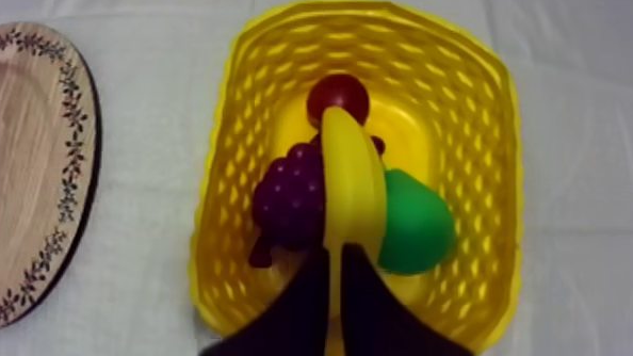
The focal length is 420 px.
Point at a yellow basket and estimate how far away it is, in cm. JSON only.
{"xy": [484, 124], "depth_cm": 28.2}
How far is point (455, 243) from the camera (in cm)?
28.7
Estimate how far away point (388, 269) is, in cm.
27.4
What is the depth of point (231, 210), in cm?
25.0
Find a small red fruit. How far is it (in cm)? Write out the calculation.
Location: (339, 95)
Opposite edges: (306, 106), (368, 97)
Span in pixels = √((368 - 306)² + (106 - 97)²) = 63 px
Physical span ≈ 4.7 cm
Depth = focal length × physical span / span in pixels = 420 × 4.7 / 63 = 31.3 cm
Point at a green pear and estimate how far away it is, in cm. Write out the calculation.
Location: (414, 225)
Opposite edges: (415, 274), (422, 183)
Span in pixels = √((422 - 415)² + (274 - 183)²) = 91 px
Physical span ≈ 6.3 cm
Depth = focal length × physical span / span in pixels = 420 × 6.3 / 91 = 29.1 cm
